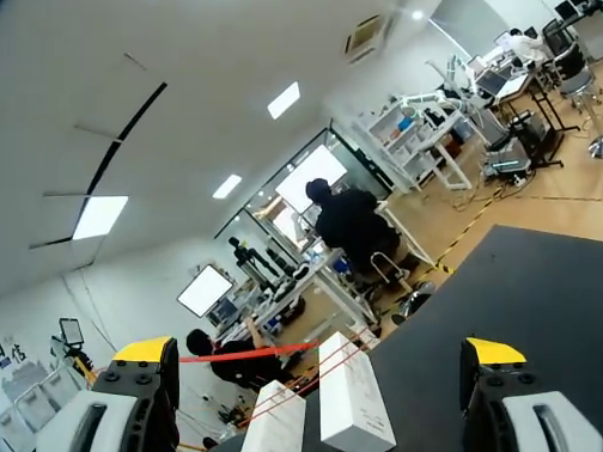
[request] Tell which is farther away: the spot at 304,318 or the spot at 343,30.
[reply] The spot at 304,318, it's more distant.
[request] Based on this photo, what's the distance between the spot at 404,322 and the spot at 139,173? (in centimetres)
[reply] I get 280 cm.
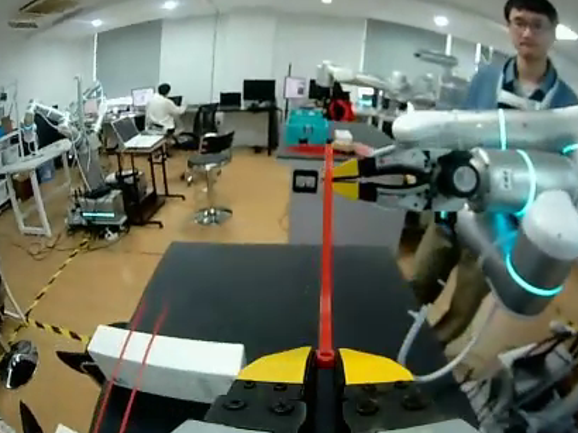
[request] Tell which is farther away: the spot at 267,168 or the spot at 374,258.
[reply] The spot at 267,168, it's more distant.
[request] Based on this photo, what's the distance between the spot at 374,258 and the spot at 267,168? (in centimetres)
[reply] I get 335 cm.
